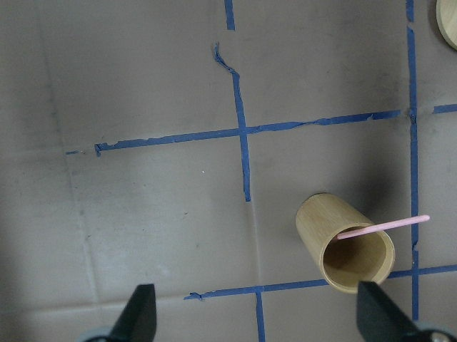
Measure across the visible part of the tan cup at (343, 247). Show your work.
Real size ≈ 14.0 cm
Endpoints: (298, 210), (383, 279)
Size in pixels = √((383 - 298)² + (279 - 210)²) = 109 px
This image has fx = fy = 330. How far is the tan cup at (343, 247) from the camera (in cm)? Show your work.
Distance = focal length × real size / size in pixels = 330 × 14.0 / 109 = 42.4 cm
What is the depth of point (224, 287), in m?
0.500
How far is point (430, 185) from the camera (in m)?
0.474
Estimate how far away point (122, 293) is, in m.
0.501
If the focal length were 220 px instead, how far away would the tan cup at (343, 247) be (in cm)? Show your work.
Distance = focal length × real size / size in pixels = 220 × 14.0 / 109 = 28.3 cm
